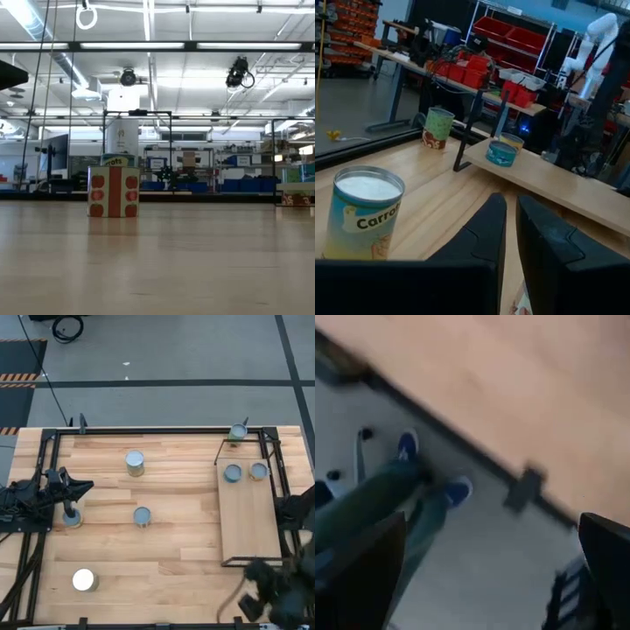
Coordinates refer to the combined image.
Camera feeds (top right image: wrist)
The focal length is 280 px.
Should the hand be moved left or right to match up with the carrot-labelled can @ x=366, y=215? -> left
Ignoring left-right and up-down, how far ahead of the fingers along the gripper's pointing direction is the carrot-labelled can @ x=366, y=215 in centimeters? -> 13.1
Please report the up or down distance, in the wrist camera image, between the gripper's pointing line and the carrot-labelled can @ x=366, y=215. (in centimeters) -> down: 8.1
